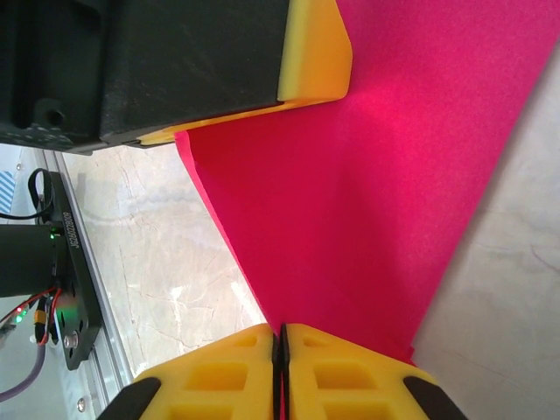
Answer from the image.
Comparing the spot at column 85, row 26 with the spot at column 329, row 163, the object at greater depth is the spot at column 329, row 163.
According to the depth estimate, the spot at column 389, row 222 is 3.7 inches from the camera.
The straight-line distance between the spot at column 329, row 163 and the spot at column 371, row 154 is 0.5 inches.
